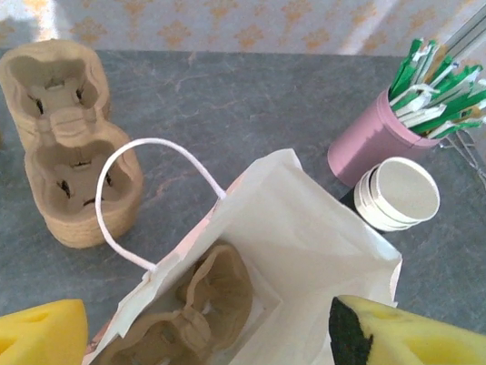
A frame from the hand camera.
(1) Robot, how far forward along the tool axis is the brown pulp tray at <180, 332> from your fingertips? No need to be exact. Tell me briefly.
Solution: Around 0.20 m forward.
(2) Does the brown pulp tray at <180, 332> appear on the left or right relative to the tool tip? Tell me briefly.
Solution: Left, as far as I can tell.
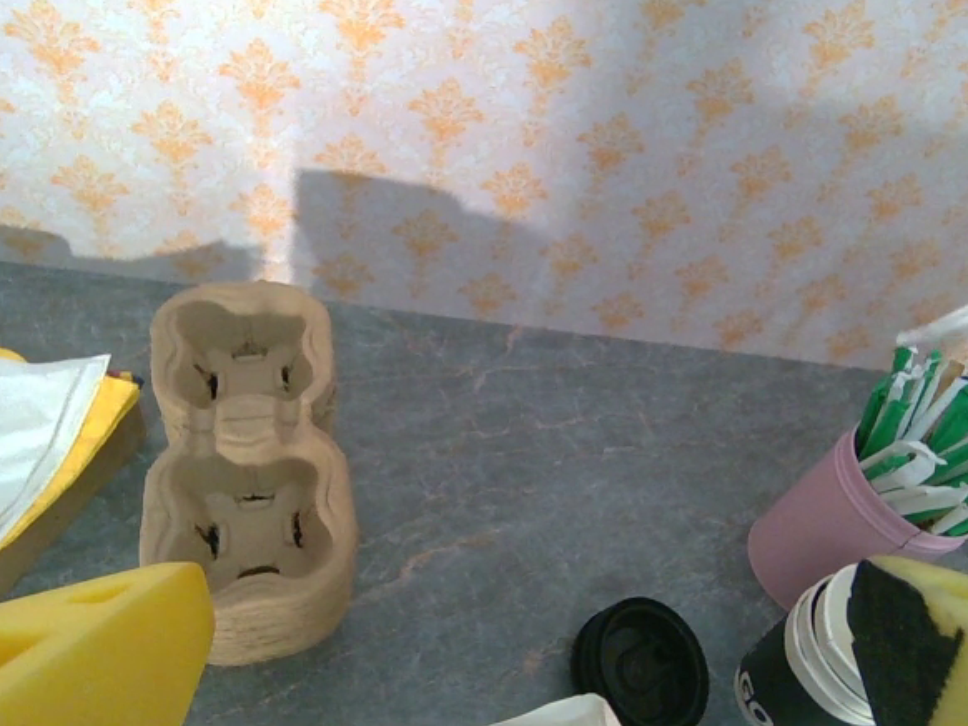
(3) Robot, how far forward along the tool axis is the brown pulp cup tray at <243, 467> from your fingertips? No need to be exact. Tell me briefly.
Solution: Around 0.24 m forward.
(4) Does the brown pulp cup tray appear on the left or right relative to the tool tip? Tell me briefly.
Solution: Left, as far as I can tell.
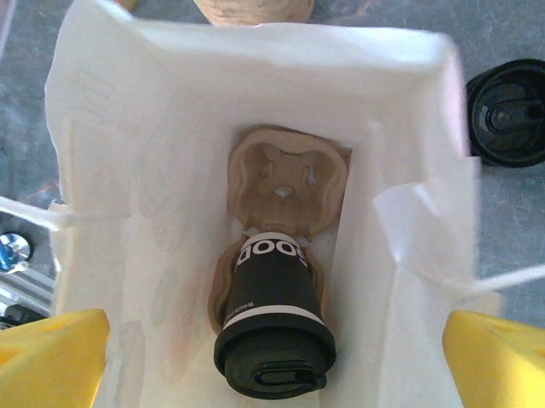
(5) Robot, how far forward along the tool axis is the loose black lid from your fingertips? No need to be exact. Tell me briefly.
Solution: Around 0.23 m forward.
(6) Does the loose black lid appear on the left or right relative to the tool tip? Tell me briefly.
Solution: Right, as far as I can tell.
